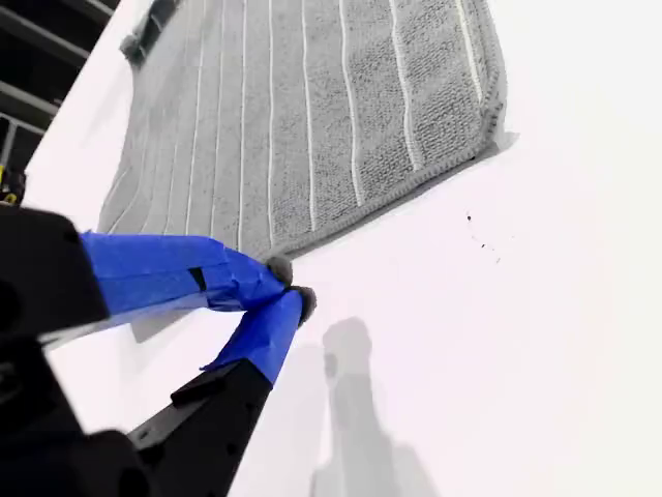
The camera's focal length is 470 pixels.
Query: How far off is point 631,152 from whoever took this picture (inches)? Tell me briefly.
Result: Roughly 4.6 inches.
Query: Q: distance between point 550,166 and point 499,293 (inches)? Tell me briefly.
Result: That's roughly 1.5 inches.
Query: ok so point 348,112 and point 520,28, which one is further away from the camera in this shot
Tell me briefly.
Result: I think point 348,112.
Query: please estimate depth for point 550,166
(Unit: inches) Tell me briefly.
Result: 5.1 inches or so.
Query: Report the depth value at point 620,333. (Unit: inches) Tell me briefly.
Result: It's 4.3 inches away.
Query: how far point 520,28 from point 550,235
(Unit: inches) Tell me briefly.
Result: roughly 2.8 inches
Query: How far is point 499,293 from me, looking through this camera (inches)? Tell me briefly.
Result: 5.2 inches from the camera.
